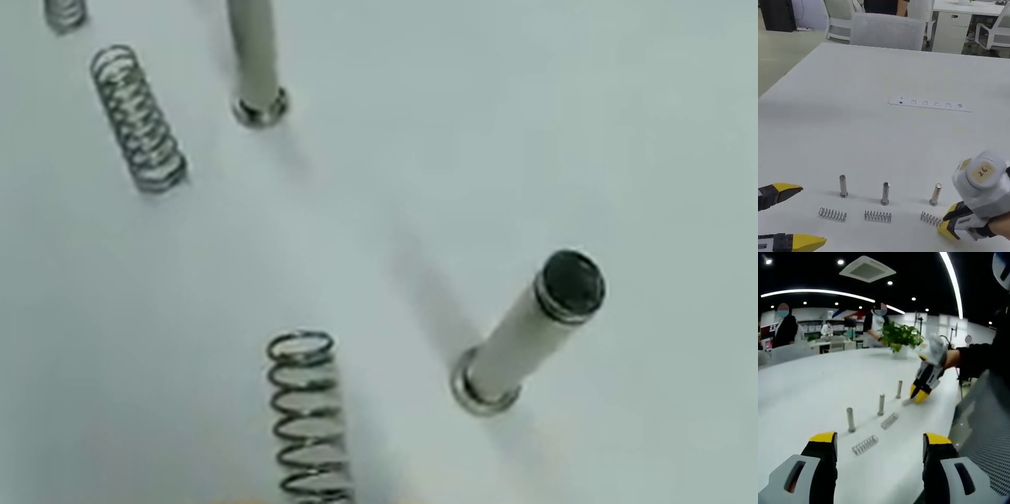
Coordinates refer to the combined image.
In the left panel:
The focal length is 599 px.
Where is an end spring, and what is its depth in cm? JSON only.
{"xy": [308, 445], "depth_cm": 13.0}
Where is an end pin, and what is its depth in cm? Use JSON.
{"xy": [528, 333], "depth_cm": 9.8}
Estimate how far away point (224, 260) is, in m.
0.153
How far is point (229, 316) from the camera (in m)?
0.146
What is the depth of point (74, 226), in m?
0.160
